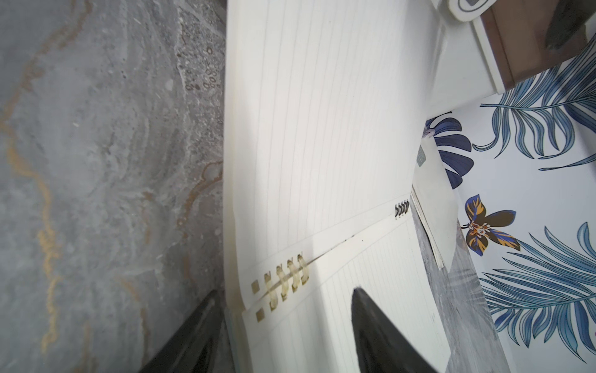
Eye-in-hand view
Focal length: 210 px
Looking at the gripper, is the lined page seen at x=330, y=67 off to its left or its right?
a) right
b) left
a
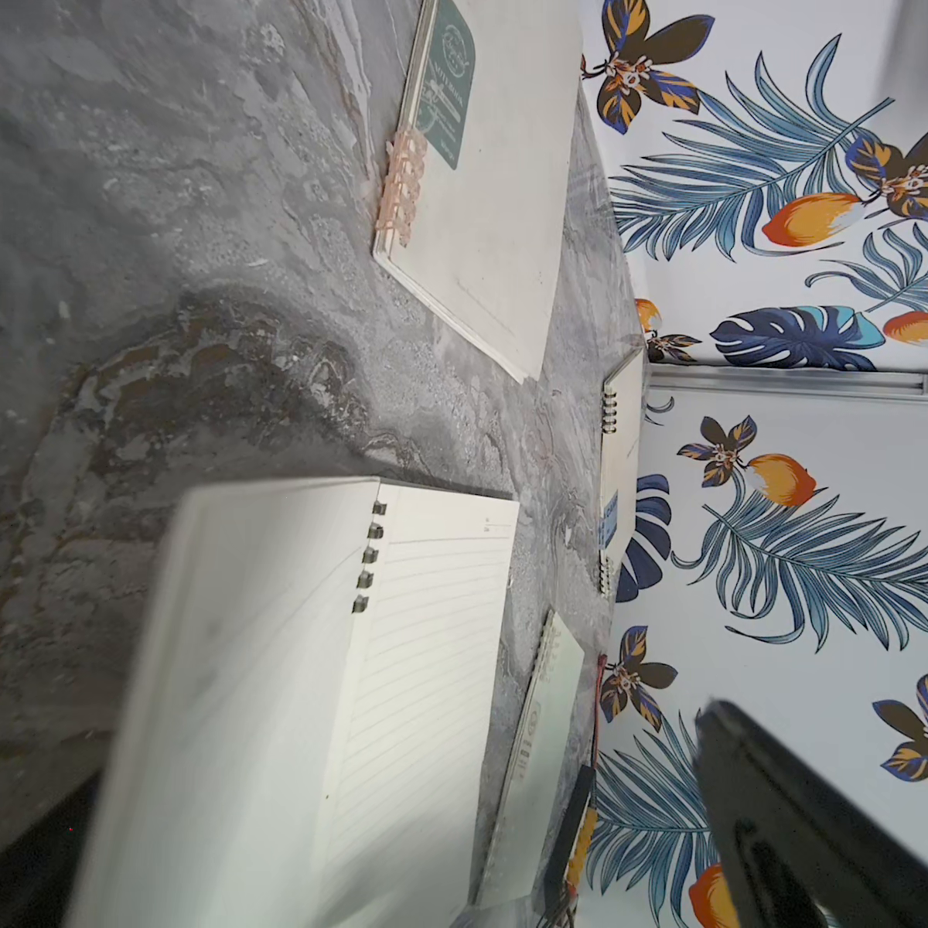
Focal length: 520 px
Looking at the gripper, is the cream card notebook cover seen at x=492, y=79 off to its left or its right?
a) right
b) left
a
